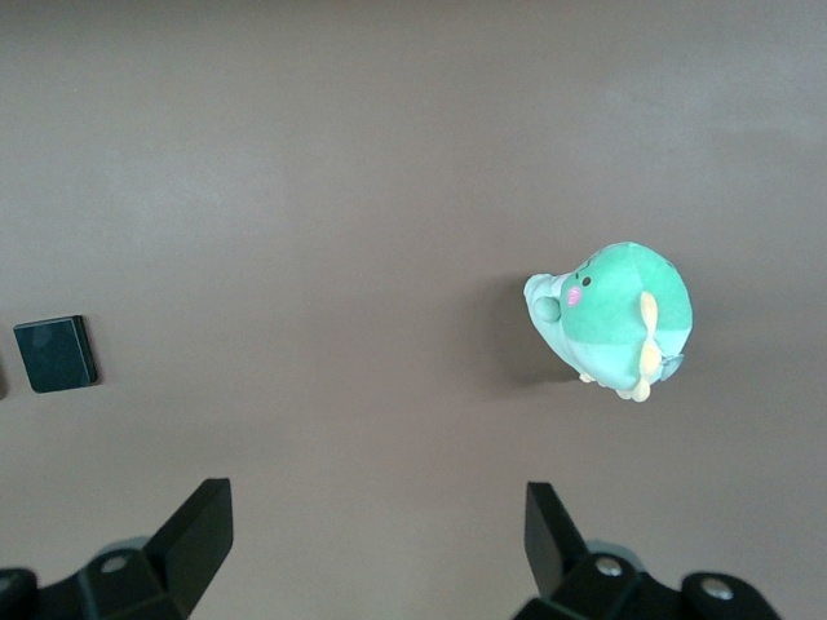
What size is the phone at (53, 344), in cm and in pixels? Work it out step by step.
Real size ≈ 8.3 cm
Edge pixels: (47, 320), (66, 389)
Size in pixels = √((66 − 47)² + (389 − 320)²) = 72 px
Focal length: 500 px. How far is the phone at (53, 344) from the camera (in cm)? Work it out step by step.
Depth = focal length × real size ÷ size in pixels = 500 × 8.3 ÷ 72 = 57.6 cm
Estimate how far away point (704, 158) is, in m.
0.54
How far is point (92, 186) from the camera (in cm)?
56.2
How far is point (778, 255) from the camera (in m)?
0.55
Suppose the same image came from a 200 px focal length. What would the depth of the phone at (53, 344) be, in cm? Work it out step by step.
Depth = focal length × real size ÷ size in pixels = 200 × 8.3 ÷ 72 = 23.1 cm
